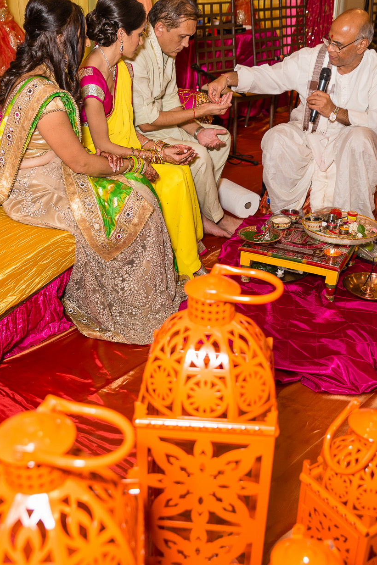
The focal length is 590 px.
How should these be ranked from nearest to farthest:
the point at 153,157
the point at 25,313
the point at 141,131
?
the point at 25,313, the point at 153,157, the point at 141,131

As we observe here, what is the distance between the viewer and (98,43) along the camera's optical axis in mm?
2593

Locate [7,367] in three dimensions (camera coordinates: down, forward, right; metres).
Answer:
(0.32, 2.24, -0.69)

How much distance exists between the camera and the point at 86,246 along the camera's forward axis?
2.36 metres

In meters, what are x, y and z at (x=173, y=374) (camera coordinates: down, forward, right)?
(0.16, 1.01, -0.03)

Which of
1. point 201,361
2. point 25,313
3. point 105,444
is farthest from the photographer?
point 25,313

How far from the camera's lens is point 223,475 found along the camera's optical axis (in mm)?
1050

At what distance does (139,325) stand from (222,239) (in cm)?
102

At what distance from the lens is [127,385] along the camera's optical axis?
85.0 inches

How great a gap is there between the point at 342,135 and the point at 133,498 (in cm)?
279

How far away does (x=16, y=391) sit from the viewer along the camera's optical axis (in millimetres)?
2106

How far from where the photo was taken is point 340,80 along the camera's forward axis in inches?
132

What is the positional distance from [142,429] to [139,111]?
2517mm

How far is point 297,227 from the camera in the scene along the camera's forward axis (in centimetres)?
279

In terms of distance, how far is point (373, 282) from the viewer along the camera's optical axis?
2.70 metres

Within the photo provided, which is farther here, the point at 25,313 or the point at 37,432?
the point at 25,313

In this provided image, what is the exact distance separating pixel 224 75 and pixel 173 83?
30 cm

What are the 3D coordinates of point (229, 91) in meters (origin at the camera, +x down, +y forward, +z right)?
(-1.11, 3.41, 0.24)

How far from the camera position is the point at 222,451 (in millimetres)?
2124

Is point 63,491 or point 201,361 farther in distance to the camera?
point 201,361

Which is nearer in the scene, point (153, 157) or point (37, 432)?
point (37, 432)

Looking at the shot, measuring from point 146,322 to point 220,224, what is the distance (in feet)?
3.45

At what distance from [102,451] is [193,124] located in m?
2.12
